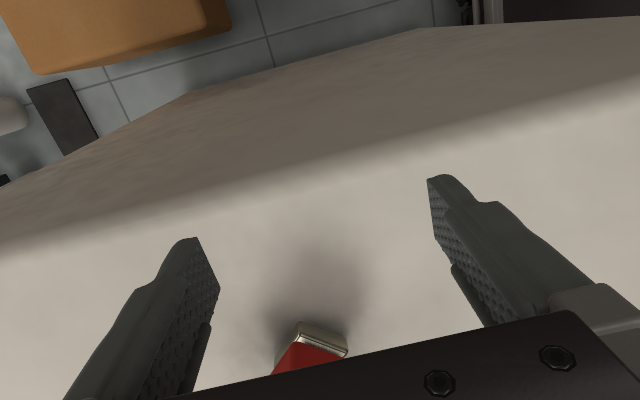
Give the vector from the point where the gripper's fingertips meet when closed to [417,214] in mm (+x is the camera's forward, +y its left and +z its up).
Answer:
(71, -61, 6)

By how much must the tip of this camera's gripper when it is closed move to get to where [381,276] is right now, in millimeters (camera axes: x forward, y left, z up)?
(89, -42, -35)

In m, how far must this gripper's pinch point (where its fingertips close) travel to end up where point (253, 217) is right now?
0.076

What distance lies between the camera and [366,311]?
9.96 inches

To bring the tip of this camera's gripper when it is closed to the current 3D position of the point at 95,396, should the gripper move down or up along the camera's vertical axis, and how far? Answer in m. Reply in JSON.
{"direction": "down", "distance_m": 0.030}

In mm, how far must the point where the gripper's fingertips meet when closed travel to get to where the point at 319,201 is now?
65

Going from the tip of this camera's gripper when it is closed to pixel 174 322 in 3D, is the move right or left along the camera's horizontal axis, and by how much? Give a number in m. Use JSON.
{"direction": "left", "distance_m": 0.045}

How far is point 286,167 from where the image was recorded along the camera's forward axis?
0.219 metres

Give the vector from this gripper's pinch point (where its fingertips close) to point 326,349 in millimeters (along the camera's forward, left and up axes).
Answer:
(94, -5, -86)

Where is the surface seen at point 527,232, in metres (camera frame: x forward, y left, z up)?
(0.098, -0.056, -0.009)

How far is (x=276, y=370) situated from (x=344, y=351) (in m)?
0.051

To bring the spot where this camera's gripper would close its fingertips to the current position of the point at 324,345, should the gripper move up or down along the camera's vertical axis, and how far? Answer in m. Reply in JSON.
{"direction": "down", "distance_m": 0.083}

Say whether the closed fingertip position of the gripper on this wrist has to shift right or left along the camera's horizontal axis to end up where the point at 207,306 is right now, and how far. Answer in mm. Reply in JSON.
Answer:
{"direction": "left", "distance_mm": 43}

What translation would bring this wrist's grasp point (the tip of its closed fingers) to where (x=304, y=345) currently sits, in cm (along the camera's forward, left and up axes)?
(6.7, 0.8, -7.3)

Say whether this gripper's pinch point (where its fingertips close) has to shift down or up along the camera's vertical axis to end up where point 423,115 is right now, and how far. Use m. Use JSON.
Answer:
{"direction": "up", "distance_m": 0.071}

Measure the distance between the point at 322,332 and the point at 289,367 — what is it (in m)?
0.049

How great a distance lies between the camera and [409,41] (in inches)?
29.14

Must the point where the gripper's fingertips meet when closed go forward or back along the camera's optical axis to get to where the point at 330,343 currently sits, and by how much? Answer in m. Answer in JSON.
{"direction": "forward", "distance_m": 0.094}

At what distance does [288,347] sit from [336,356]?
3.1 cm

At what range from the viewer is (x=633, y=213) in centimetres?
23.2
